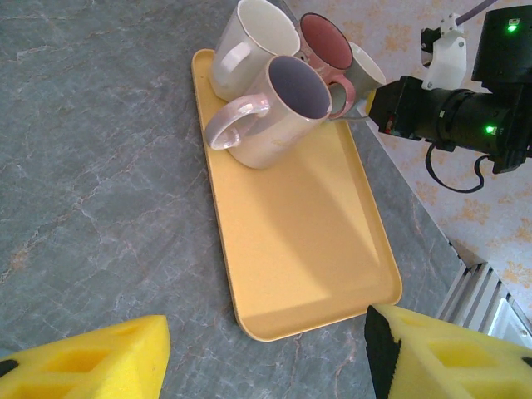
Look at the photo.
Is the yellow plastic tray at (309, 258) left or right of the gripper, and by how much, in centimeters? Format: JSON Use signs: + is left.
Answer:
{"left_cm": -5.5}
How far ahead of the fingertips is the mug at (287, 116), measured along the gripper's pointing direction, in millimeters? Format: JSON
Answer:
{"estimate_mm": 265}
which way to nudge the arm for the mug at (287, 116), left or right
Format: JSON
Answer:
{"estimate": "right"}
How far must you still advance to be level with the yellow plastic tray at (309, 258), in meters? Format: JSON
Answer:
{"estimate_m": 0.273}
